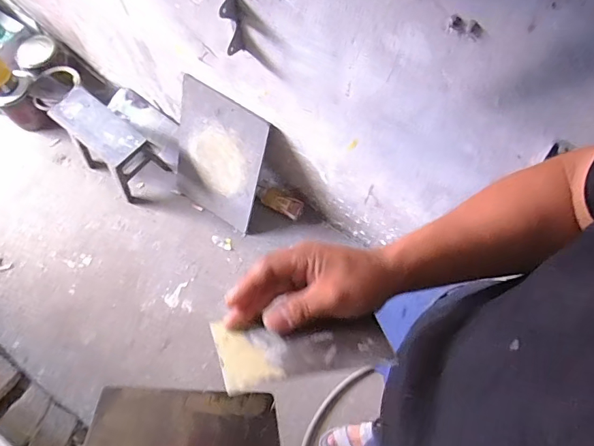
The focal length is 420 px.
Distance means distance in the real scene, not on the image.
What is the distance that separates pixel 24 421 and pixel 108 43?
1196mm

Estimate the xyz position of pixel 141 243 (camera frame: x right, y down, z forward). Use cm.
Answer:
(-53.4, 7.1, 144.4)

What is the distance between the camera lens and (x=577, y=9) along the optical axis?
0.50 m

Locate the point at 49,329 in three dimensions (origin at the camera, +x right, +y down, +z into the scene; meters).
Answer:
(-0.797, 0.341, 1.354)

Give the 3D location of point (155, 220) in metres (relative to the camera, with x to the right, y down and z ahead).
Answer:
(-0.491, -0.008, 1.461)

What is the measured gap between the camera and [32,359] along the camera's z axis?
132.6 centimetres

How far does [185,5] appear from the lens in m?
0.96

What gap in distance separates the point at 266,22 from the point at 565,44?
535 millimetres

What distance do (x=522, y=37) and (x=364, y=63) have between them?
273 mm

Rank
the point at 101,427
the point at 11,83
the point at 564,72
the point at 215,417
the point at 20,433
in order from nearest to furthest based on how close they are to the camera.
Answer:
the point at 101,427, the point at 215,417, the point at 564,72, the point at 20,433, the point at 11,83

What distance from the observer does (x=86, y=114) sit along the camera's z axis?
53.01 inches

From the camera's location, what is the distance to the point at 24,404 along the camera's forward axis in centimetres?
127.3

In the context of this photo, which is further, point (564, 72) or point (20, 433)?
point (20, 433)

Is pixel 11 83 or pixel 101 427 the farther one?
pixel 11 83

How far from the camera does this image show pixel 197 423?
29.4 centimetres

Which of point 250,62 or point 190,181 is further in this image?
point 190,181

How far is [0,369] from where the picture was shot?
1.32 meters

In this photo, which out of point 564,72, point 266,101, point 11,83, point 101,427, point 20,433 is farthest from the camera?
point 11,83

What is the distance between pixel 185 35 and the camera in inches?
42.16

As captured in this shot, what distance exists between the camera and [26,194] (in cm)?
156.9

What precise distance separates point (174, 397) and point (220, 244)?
1.16 metres

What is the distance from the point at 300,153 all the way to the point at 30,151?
113.3 centimetres

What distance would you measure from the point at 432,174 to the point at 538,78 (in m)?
0.37
